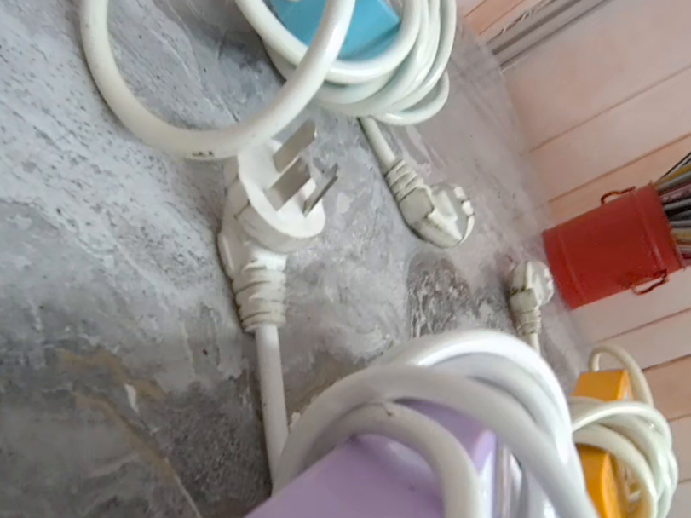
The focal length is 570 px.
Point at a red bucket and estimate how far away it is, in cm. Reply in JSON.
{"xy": [613, 250], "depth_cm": 57.6}
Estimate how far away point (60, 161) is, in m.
0.143
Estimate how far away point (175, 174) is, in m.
0.177
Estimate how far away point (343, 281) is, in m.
0.241
